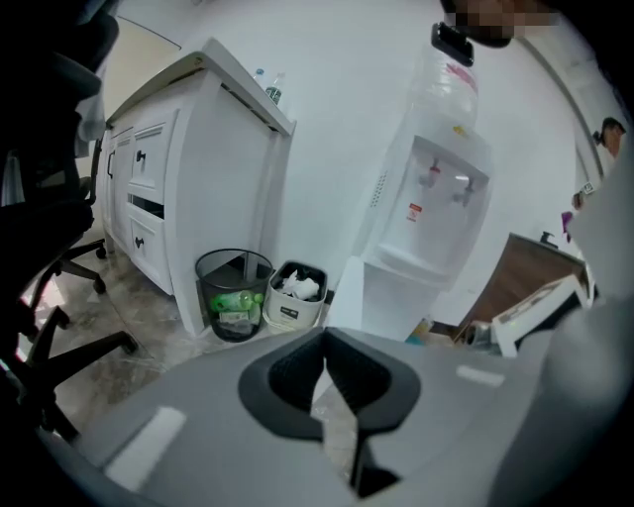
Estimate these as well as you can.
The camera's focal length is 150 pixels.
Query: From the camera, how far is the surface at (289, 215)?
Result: 24.1 inches
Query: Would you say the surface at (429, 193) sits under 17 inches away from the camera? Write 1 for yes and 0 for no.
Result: 1
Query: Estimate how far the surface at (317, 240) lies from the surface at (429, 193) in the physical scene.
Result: 17.1 inches
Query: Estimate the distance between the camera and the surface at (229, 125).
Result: 11.3 inches
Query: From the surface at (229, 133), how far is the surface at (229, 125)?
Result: 0.9 inches
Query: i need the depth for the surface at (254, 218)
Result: 24.2 inches
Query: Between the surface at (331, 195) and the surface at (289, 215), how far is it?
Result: 7.5 inches
